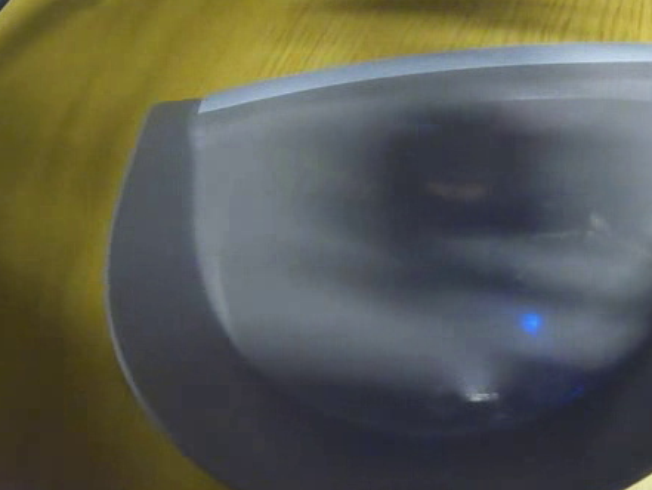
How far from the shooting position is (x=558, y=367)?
123 mm

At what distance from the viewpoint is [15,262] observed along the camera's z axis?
0.753 feet

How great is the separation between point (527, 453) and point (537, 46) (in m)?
0.145

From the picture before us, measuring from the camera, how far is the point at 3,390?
21.7cm

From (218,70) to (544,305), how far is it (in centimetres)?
17.4

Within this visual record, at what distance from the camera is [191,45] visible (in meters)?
0.212

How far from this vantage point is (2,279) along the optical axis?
233mm

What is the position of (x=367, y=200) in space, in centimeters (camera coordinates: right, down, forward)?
(1.3, -1.6, 15.4)

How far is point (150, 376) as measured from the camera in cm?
13.4

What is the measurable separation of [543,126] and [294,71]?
0.332 ft

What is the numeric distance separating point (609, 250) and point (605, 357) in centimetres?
3.7

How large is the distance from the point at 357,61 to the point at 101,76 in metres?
0.159

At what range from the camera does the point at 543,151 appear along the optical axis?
13.5cm

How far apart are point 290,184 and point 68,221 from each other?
128 millimetres

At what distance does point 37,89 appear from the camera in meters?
0.270

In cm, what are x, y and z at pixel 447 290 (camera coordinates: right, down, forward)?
(3.7, 1.6, 14.0)

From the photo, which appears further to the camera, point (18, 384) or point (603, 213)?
point (18, 384)

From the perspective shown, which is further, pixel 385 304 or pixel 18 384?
pixel 18 384

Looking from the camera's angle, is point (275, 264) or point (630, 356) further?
point (275, 264)

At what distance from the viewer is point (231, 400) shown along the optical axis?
5.61 inches

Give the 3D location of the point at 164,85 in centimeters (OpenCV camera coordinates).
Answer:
(-8.1, -8.8, 21.0)
